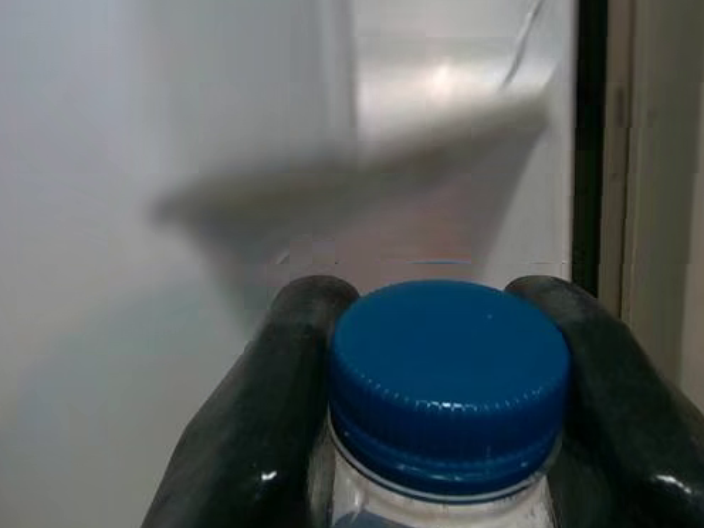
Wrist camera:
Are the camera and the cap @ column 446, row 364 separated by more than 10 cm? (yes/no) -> No.
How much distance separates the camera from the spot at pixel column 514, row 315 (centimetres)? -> 7.3
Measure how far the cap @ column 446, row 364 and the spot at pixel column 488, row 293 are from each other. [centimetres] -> 1.7
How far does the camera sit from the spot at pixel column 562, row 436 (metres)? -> 0.068
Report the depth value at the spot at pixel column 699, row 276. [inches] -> 32.5
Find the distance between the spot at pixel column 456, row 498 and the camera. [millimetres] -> 64
